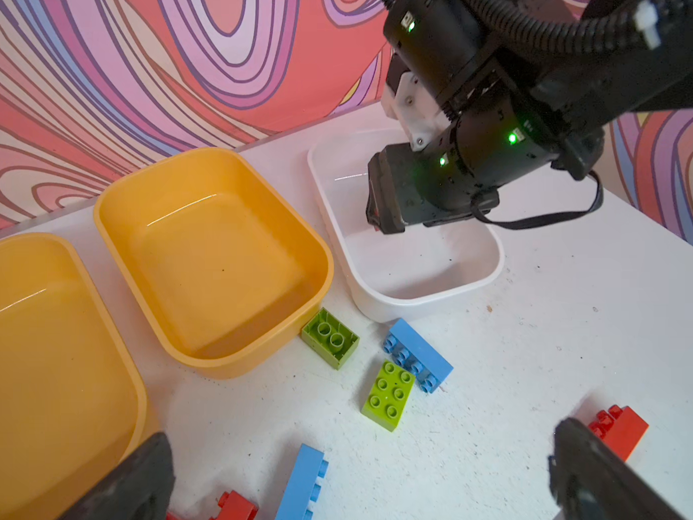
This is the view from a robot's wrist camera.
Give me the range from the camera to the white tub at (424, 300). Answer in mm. 304 mm.
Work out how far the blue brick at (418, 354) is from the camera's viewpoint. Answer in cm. 31.1 cm or so.
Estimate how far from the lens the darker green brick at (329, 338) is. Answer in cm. Maybe 32.9 cm.
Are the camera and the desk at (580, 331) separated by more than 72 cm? no
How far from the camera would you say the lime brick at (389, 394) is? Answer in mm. 300 mm from the camera.
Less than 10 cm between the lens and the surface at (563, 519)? yes
